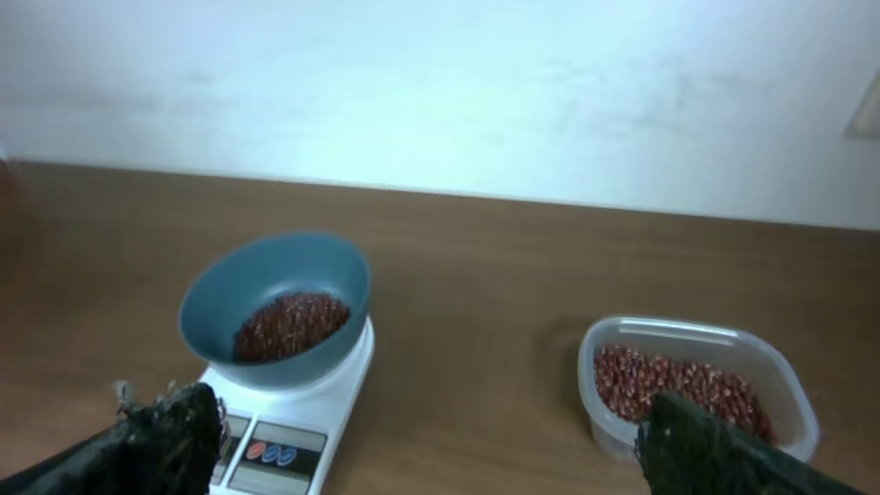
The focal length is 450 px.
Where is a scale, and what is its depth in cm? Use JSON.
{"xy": [285, 421], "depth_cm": 38.8}
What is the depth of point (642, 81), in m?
0.54
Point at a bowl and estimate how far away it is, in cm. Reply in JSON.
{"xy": [297, 261], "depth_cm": 47.3}
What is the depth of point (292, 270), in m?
0.48
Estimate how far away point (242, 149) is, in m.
0.74
